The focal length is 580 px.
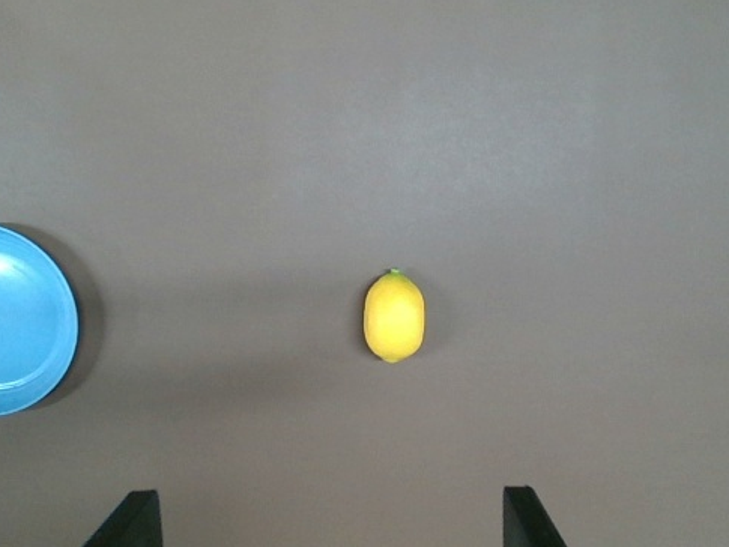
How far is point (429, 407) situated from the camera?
2.043ft

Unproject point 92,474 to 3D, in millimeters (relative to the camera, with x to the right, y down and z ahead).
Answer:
(-296, 218, 628)

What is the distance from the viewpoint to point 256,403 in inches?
24.41

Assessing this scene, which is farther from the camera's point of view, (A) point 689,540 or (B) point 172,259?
(A) point 689,540

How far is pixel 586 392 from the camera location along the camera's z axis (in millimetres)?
622

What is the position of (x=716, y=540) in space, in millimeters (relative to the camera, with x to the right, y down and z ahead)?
(401, 304, 645)

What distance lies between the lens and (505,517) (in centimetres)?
14.8

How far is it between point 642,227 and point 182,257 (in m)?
0.478

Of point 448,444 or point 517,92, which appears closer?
point 517,92

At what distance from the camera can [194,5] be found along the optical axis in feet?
1.872

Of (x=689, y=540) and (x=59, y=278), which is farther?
(x=689, y=540)

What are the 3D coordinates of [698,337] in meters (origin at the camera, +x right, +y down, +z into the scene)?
(0.359, 0.069, 0.616)

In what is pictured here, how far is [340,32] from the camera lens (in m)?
0.575

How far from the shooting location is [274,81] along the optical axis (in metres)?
0.580

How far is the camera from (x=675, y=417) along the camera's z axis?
62.7 centimetres

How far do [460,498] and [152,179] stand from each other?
472 millimetres

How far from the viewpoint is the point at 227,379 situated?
61.7cm

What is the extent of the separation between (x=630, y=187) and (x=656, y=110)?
3.16 inches

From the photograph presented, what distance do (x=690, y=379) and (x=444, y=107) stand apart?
0.395 metres

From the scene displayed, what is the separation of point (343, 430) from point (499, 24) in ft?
1.466

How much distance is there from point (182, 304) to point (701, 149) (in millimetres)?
559
